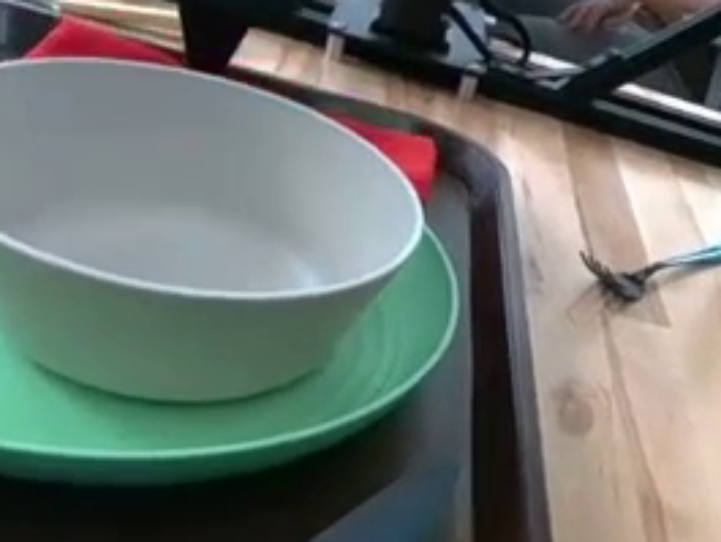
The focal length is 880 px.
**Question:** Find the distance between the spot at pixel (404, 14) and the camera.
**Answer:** That's 757 mm.

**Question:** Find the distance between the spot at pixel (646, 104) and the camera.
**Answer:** That's 812 mm.

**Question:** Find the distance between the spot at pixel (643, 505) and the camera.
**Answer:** That's 343 mm.

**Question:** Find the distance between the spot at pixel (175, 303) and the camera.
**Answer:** That's 284 mm.

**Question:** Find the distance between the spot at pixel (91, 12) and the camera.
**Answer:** That's 690 mm.

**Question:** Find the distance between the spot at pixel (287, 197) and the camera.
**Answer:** That's 416 mm.

